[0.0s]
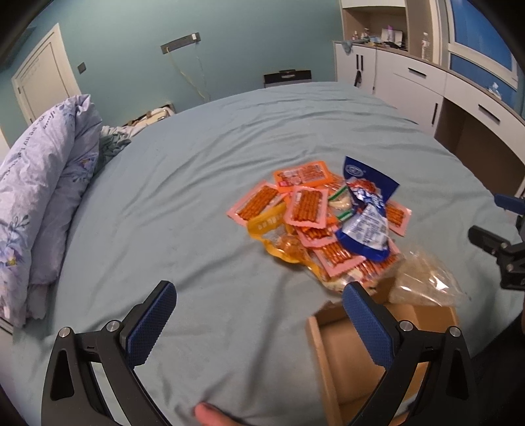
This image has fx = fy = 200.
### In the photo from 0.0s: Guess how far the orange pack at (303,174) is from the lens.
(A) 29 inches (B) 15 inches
B

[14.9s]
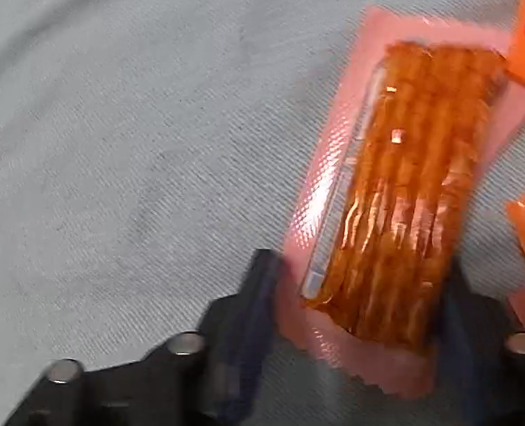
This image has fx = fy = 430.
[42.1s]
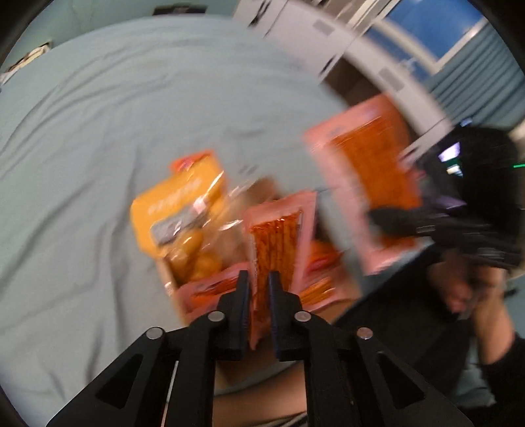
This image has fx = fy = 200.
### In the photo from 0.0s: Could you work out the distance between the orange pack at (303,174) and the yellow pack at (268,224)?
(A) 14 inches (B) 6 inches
B

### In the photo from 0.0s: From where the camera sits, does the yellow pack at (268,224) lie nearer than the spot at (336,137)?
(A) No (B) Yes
B

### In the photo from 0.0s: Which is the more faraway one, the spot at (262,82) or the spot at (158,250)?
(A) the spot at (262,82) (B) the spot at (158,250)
A

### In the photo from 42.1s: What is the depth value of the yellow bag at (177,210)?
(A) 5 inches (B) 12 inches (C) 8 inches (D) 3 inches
A

